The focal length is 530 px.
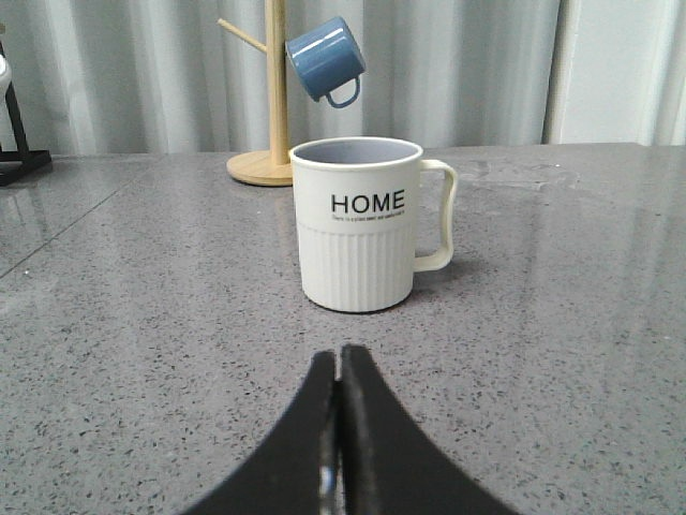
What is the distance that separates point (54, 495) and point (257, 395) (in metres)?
0.09

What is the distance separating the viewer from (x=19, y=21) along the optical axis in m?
0.70

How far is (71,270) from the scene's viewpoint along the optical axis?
0.40 m

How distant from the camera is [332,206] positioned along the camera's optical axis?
11.90 inches

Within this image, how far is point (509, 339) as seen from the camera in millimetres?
302

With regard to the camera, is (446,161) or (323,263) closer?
(323,263)

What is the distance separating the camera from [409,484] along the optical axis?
0.07m

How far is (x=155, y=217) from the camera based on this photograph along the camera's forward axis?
50.8 cm

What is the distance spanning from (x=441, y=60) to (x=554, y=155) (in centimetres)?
20.5

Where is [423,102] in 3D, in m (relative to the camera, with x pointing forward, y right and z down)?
(0.775, 0.123, -0.209)

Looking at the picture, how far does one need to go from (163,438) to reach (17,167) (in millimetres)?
545

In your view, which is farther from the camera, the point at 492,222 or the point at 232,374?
the point at 492,222

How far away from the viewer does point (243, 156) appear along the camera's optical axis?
0.68m

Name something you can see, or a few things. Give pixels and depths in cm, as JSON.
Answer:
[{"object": "cup", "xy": [357, 225], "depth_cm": 30.6}, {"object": "blue mug", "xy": [324, 62], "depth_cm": 56.9}, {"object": "wooden mug tree", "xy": [276, 98], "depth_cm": 60.9}]

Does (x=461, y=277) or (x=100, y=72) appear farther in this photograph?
(x=100, y=72)

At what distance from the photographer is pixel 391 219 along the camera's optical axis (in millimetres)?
309

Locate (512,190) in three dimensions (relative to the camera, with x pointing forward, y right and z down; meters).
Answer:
(0.572, 0.187, -0.059)

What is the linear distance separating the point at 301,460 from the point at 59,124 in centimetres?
81.2
